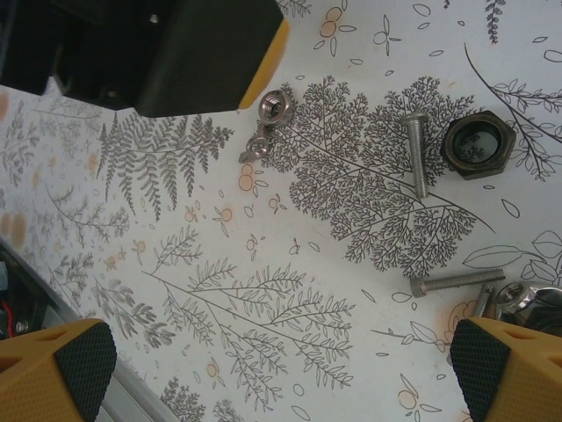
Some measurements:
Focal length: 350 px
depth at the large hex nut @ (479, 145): 14.2 centimetres
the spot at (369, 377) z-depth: 16.0 centimetres
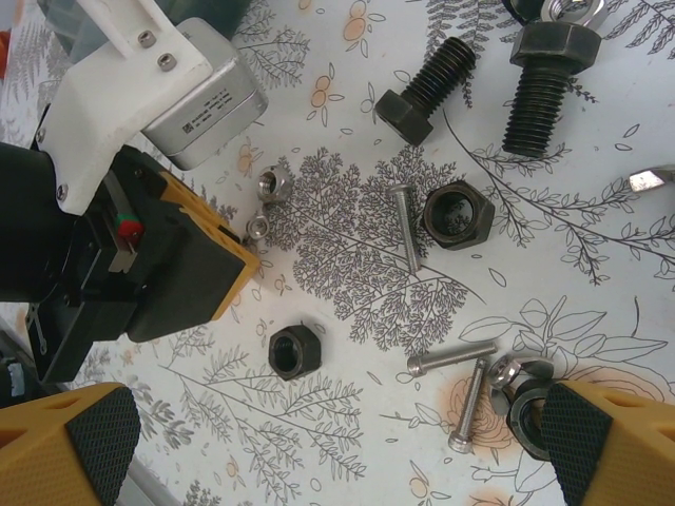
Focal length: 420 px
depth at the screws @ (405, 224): 17.4 centimetres
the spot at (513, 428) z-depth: 13.6 centimetres
